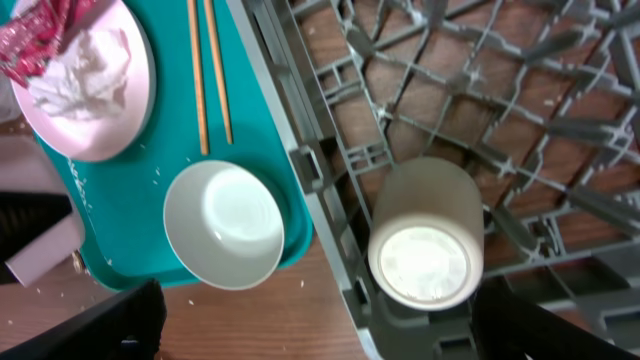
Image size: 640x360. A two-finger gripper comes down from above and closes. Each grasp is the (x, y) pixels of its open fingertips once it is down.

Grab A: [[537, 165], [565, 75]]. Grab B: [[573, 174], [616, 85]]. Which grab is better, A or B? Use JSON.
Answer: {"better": "B", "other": "blocked"}

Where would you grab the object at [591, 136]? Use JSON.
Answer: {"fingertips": [[575, 157], [596, 103]]}

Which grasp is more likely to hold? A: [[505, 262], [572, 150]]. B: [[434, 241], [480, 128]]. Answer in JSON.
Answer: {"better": "A", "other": "misses"}

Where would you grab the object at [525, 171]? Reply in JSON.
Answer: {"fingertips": [[520, 196], [525, 274]]}

